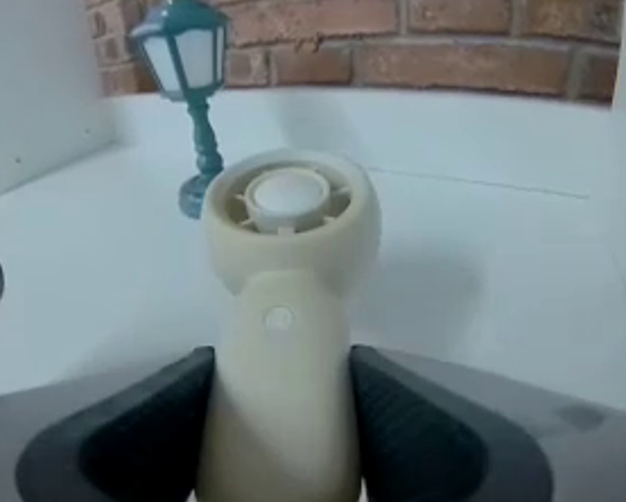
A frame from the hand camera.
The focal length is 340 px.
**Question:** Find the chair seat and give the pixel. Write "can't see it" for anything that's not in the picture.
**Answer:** can't see it

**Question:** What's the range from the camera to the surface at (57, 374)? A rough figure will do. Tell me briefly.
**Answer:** 172 mm from the camera.

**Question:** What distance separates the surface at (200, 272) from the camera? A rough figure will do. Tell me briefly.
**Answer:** The camera is 245 mm from the surface at (200, 272).

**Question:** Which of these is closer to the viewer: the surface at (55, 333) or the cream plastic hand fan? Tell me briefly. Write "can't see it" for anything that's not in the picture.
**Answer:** The cream plastic hand fan is closest.

